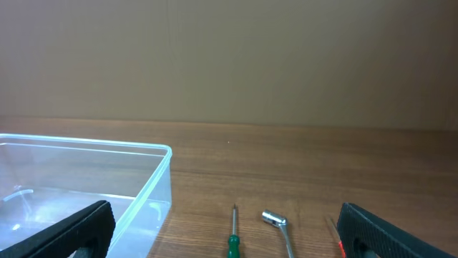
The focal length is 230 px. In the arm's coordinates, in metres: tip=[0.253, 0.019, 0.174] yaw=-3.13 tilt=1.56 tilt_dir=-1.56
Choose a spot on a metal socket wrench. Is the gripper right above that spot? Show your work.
Metal socket wrench: at (273, 218)
Going straight down, the gripper lands: below the image
Offset right in the image ~ 0.062 m
Offset up in the image ~ 0.166 m
Image right, in the arm's axes = (cos(yaw), sin(yaw)) = (cos(-3.13), sin(-3.13)) = (-1.000, -0.012)
Image up, in the arm's axes = (-sin(yaw), cos(yaw)) = (0.012, -1.000)
Move = offset right * image right + offset up * image up = 0.062 * (-1.000, -0.012) + 0.166 * (0.012, -1.000) = (-0.060, -0.167) m
Target = tip + move = (0.253, 0.019) + (-0.060, -0.167) = (0.193, -0.148) m
Length of the move = sqrt((-0.060)**2 + (-0.167)**2) = 0.177 m
Lined up (within 0.02 m)? 0.177 >= 0.02, so no
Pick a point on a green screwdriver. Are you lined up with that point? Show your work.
Green screwdriver: at (234, 240)
Going straight down, the gripper lands: below the image
Offset right in the image ~ 0.008 m
Offset up in the image ~ 0.132 m
Image right, in the arm's axes = (cos(yaw), sin(yaw)) = (cos(-3.13), sin(-3.13)) = (-1.000, -0.012)
Image up, in the arm's axes = (-sin(yaw), cos(yaw)) = (0.012, -1.000)
Move = offset right * image right + offset up * image up = 0.008 * (-1.000, -0.012) + 0.132 * (0.012, -1.000) = (-0.006, -0.132) m
Target = tip + move = (0.253, 0.019) + (-0.006, -0.132) = (0.247, -0.113) m
Length of the move = sqrt((-0.006)**2 + (-0.132)**2) = 0.132 m
Lined up (within 0.02 m)? 0.132 >= 0.02, so no
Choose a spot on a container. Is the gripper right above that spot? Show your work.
Container: at (62, 173)
Going straight down, the gripper lands: below the image
Offset right in the image ~ -0.270 m
Offset up in the image ~ 0.237 m
Image right, in the arm's axes = (cos(yaw), sin(yaw)) = (cos(-3.13), sin(-3.13)) = (-1.000, -0.012)
Image up, in the arm's axes = (-sin(yaw), cos(yaw)) = (0.012, -1.000)
Move = offset right * image right + offset up * image up = -0.270 * (-1.000, -0.012) + 0.237 * (0.012, -1.000) = (0.273, -0.234) m
Target = tip + move = (0.253, 0.019) + (0.273, -0.234) = (0.526, -0.215) m
Length of the move = sqrt(0.273**2 + (-0.234)**2) = 0.360 m
Lined up (within 0.02 m)? 0.360 >= 0.02, so no
